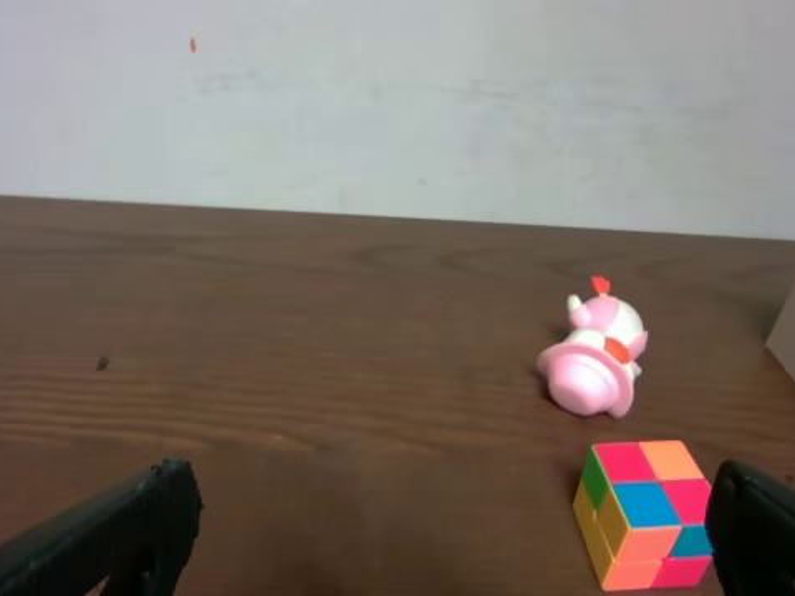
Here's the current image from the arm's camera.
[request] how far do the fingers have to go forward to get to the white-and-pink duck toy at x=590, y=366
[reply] I'd say 21.6 cm.
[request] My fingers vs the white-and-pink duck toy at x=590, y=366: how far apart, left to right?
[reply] 9.2 cm right or so.
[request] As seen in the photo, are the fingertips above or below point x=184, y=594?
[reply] In the photo, the fingertips are above point x=184, y=594.
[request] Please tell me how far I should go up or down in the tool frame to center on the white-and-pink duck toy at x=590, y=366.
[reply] Go 11.5 cm down.
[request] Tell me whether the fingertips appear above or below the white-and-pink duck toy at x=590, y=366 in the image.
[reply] In the image, the fingertips are below the white-and-pink duck toy at x=590, y=366.
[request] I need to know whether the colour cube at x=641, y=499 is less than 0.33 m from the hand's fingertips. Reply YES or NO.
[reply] YES
